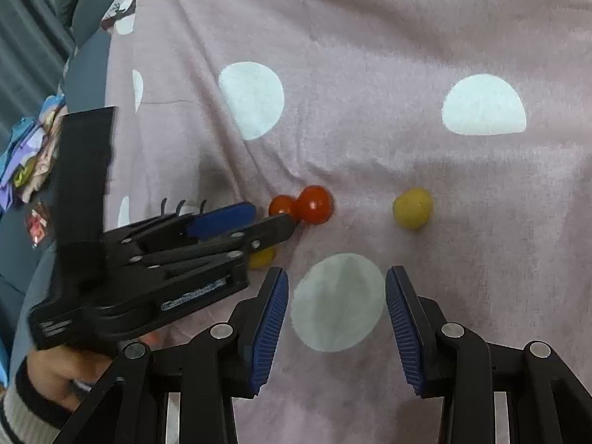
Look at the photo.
[request] If x runs from the photo's left edge rightward, is the red tomato at pixel x=315, y=202's x minus the yellow-green fruit at pixel x=412, y=208's x positive?
[A] yes [B] no
[reply] [B]
[request] In the camera image, is it false that the red tomato at pixel x=315, y=202 isn't on the yellow-green fruit at pixel x=412, y=208's left?
[A] no [B] yes
[reply] [B]
